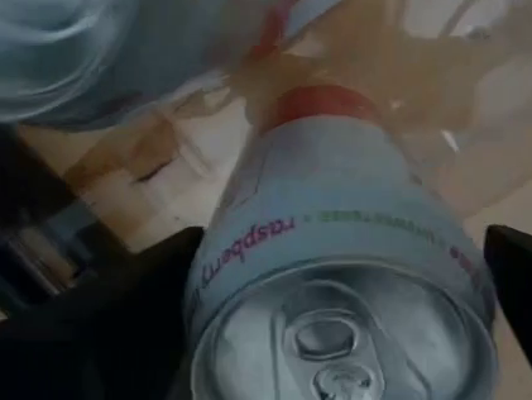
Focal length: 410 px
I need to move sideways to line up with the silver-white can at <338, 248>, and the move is 0.4 centimetres left.
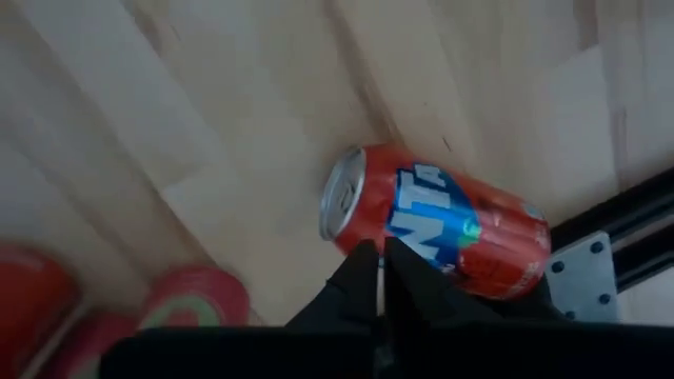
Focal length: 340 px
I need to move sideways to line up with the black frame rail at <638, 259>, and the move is 21.4 centimetres right.
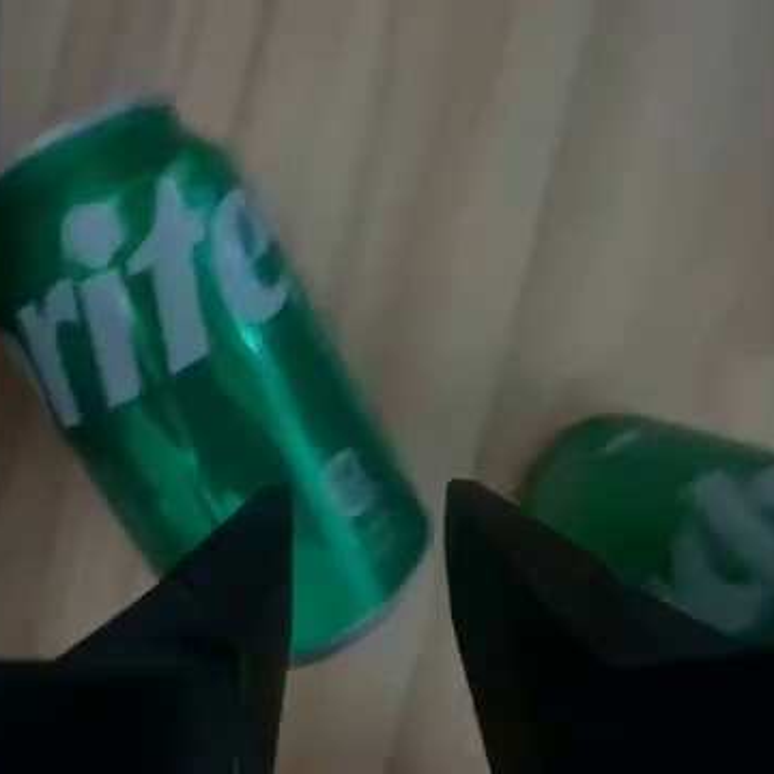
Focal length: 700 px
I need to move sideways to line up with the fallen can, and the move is 2.8 centimetres left.
